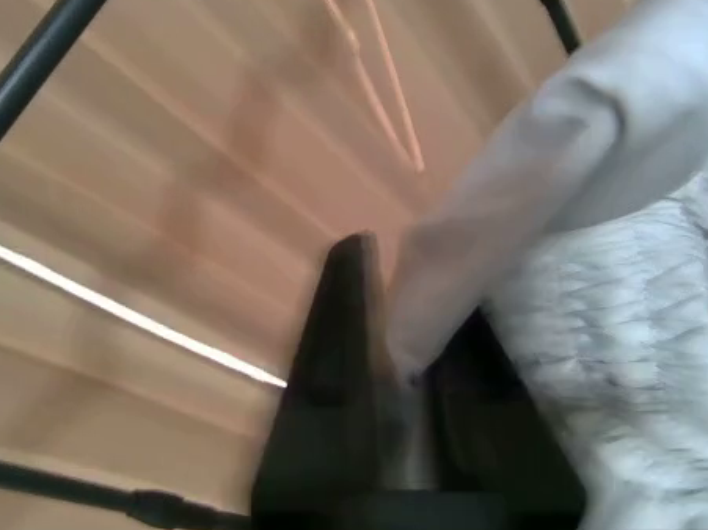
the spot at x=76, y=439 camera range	62.9 cm.
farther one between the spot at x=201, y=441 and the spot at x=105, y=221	The spot at x=201, y=441.
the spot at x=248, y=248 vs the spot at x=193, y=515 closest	The spot at x=193, y=515.
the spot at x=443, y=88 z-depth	81.8 cm.
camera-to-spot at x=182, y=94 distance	57.5 cm.
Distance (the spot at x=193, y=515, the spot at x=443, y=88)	69.2 cm.
